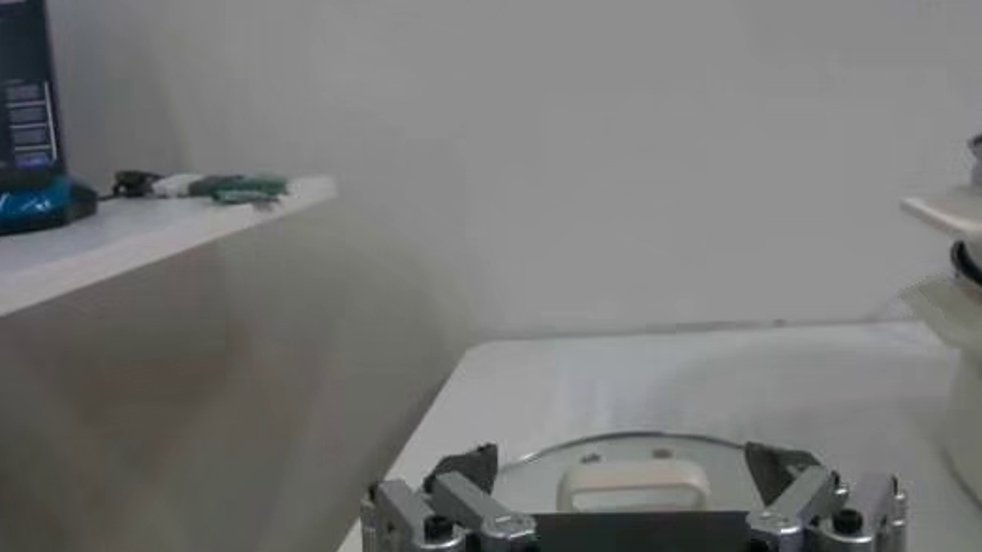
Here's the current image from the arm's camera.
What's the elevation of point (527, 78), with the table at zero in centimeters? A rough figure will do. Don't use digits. Twenty-eight centimetres
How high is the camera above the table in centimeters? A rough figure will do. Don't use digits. Twenty-seven centimetres
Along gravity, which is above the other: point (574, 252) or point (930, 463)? Point (574, 252)
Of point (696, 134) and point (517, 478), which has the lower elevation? Point (517, 478)
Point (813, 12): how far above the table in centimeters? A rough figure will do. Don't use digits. Thirty-one centimetres
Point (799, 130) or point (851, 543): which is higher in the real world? Point (799, 130)
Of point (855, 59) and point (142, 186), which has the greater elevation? Point (855, 59)
